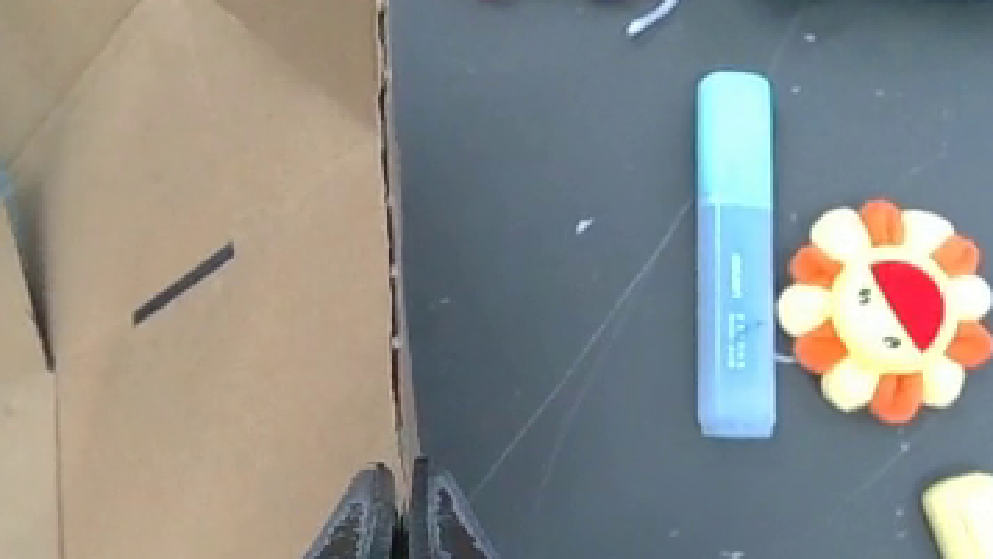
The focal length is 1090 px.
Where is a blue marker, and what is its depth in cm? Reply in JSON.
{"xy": [732, 134], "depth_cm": 34.5}
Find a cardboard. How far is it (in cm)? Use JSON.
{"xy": [48, 463], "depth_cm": 32.0}
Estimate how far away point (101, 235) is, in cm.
29.2
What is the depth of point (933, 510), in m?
0.328
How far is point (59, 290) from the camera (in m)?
0.317
